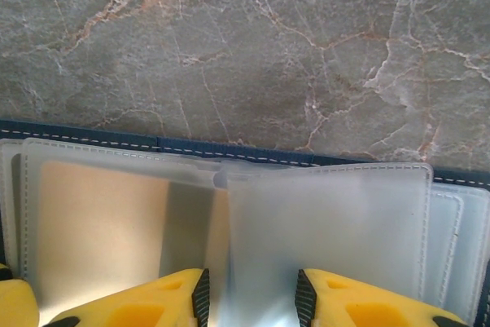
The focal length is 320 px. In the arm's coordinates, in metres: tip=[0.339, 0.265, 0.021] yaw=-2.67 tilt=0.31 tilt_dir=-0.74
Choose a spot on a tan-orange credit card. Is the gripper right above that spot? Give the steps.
Tan-orange credit card: at (96, 222)
Going straight down, the gripper lands at: (255, 281)
Offset right in the image ≈ -0.047 m
Offset up in the image ≈ 0.017 m
Image right, in the arm's axes = (cos(yaw), sin(yaw)) = (cos(-2.67), sin(-2.67)) = (-0.891, -0.454)
Image up, in the arm's axes = (-sin(yaw), cos(yaw)) = (0.454, -0.891)
Move = offset right * image right + offset up * image up = -0.047 * (-0.891, -0.454) + 0.017 * (0.454, -0.891) = (0.050, 0.006) m
Goal = tip + move = (0.339, 0.265) + (0.050, 0.006) = (0.389, 0.271) m
Length of the move = sqrt(0.050^2 + 0.006^2) = 0.050 m
Lined up (within 0.02 m)? 0.050 >= 0.02, so no
